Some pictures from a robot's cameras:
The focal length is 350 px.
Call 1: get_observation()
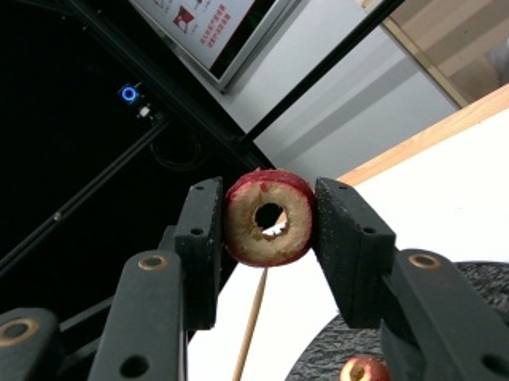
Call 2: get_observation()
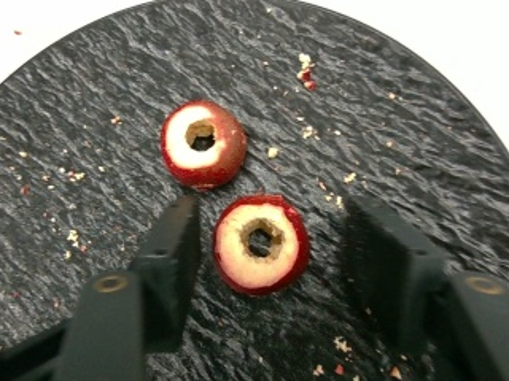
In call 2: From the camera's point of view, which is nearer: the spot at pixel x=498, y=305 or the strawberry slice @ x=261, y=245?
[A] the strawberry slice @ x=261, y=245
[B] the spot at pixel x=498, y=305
B
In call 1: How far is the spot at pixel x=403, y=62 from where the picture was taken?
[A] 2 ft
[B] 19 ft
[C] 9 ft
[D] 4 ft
D
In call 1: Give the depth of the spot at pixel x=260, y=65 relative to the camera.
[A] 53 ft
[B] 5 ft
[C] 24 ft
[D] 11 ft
B
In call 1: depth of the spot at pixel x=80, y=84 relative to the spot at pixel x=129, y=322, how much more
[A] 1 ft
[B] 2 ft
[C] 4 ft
C
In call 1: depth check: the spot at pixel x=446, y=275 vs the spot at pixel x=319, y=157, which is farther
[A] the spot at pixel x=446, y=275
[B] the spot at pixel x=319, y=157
B
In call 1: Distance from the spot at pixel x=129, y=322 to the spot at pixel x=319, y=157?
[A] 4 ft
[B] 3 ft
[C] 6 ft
C
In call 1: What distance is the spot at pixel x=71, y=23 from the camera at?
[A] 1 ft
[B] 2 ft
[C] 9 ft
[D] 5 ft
D
